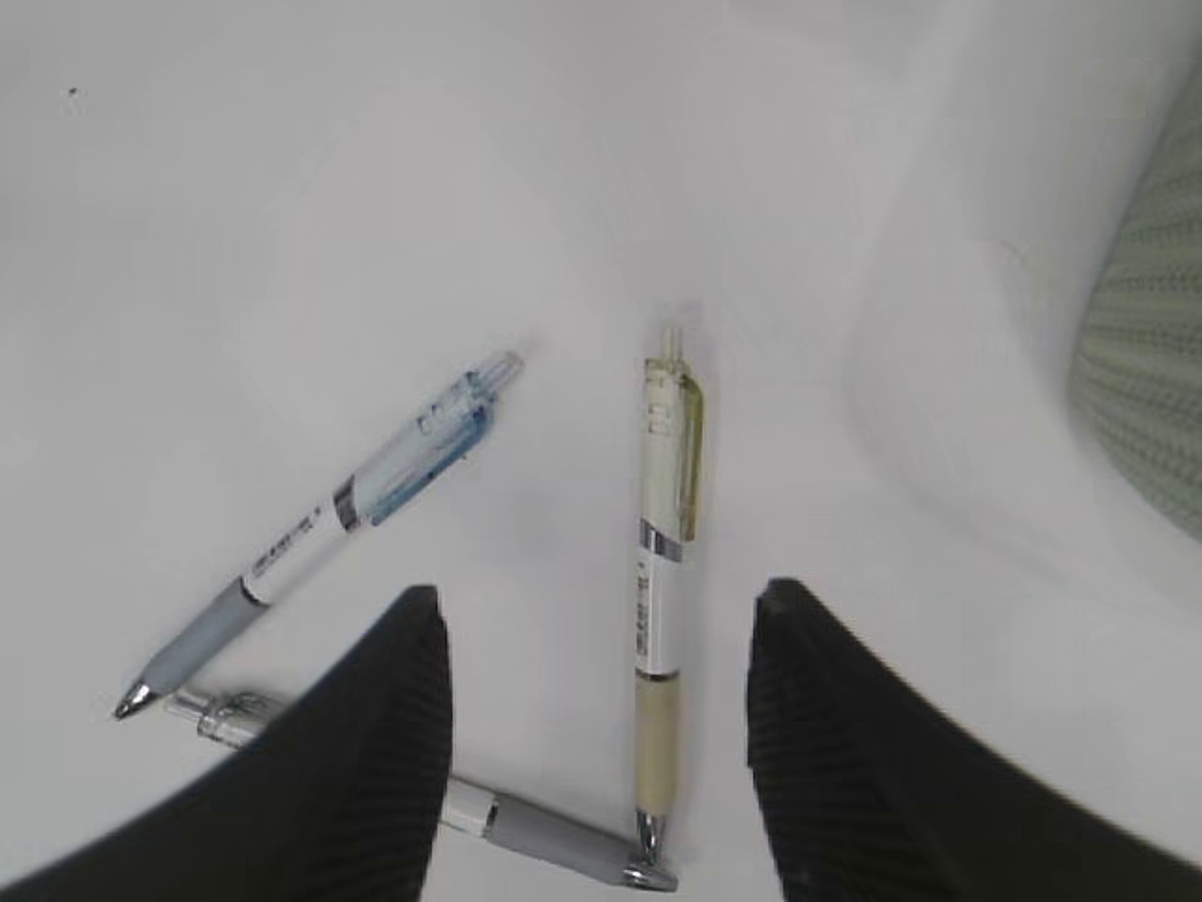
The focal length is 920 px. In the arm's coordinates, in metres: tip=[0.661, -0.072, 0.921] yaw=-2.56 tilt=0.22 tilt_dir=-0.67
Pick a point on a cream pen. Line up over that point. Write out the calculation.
Cream pen: at (662, 564)
Where the gripper would land: (621, 407)
Gap right in the image ~ 0.011 m
Gap up in the image ~ -0.040 m
Image right, in the arm's axes = (cos(yaw), sin(yaw)) = (cos(-2.56), sin(-2.56)) = (-0.836, -0.549)
Image up, in the arm's axes = (-sin(yaw), cos(yaw)) = (0.549, -0.836)
Move = gap right * image right + gap up * image up = 0.011 * (-0.836, -0.549) + (-0.040) * (0.549, -0.836) = (-0.031, 0.027) m
New position = tip + move = (0.661, -0.072) + (-0.031, 0.027) = (0.630, -0.045) m
Length of the move = sqrt((-0.031)**2 + 0.027**2) = 0.041 m
Lined up already (within 0.02 m)? 0.041 >= 0.02, so no
